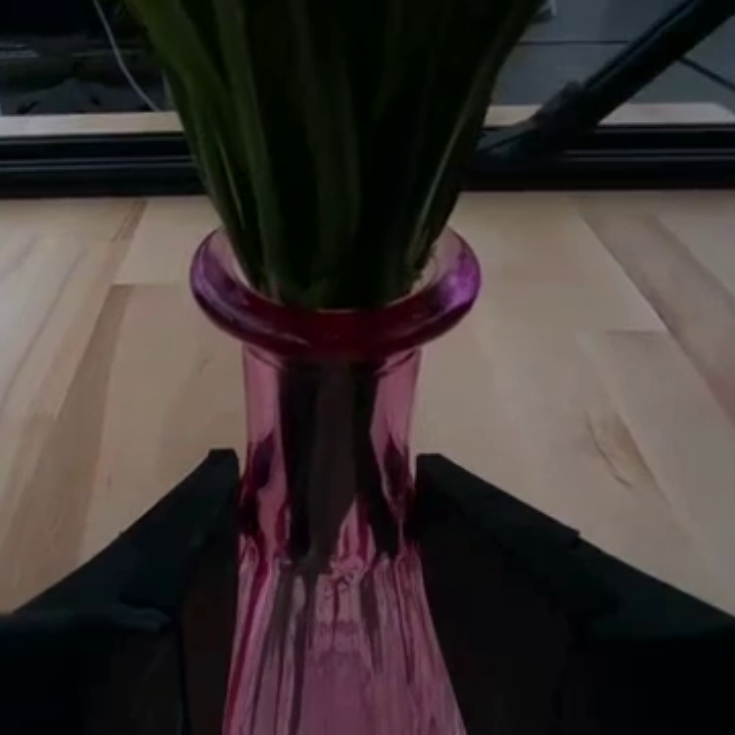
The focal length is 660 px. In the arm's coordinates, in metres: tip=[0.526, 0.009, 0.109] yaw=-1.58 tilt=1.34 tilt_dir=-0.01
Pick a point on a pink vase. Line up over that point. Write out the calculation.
Pink vase: pixel (323, 509)
Spot straight below the gripper: below the image
Gap right in the image ~ -0.003 m
Gap up in the image ~ -0.013 m, ignoring height (the point only appears above the landing spot because of the viewpoint)
Image right, in the arm's axes = (cos(yaw), sin(yaw)) = (cos(-1.58), sin(-1.58)) = (-0.009, -1.000)
Image up, in the arm's axes = (-sin(yaw), cos(yaw)) = (1.000, -0.009)
Move = gap right * image right + gap up * image up = -0.003 * (-0.009, -1.000) + (-0.013) * (1.000, -0.009) = (-0.013, 0.003) m
Goal = tip + move = (0.526, 0.009) + (-0.013, 0.003) = (0.513, 0.012) m
Distance to move = sqrt((-0.013)**2 + 0.003**2) = 0.013 m
Lined up before the move (within 0.02 m)? 0.013 < 0.02, so yes
